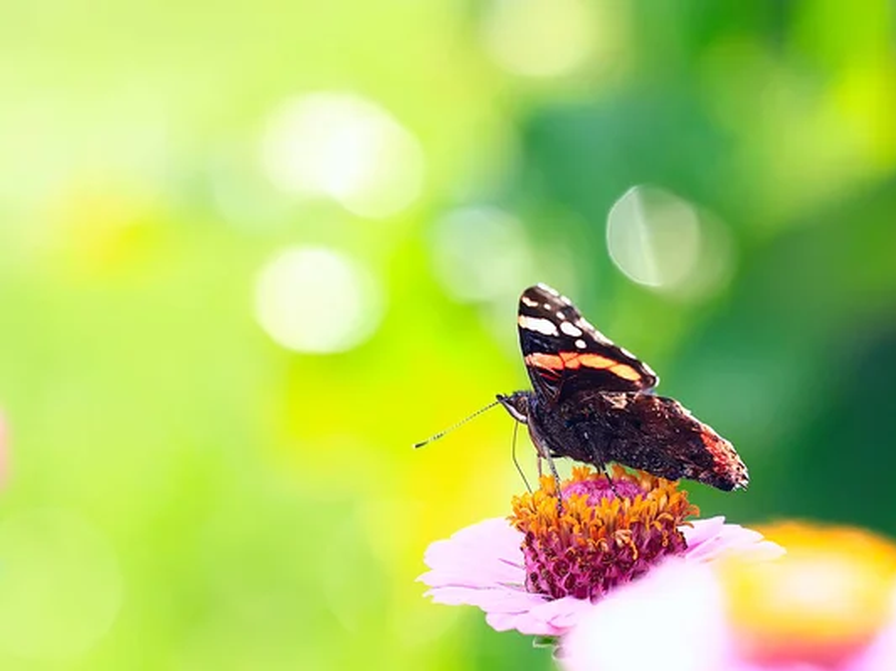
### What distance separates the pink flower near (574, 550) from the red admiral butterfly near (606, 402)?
2.1 cm

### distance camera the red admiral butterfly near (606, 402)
23.5 cm

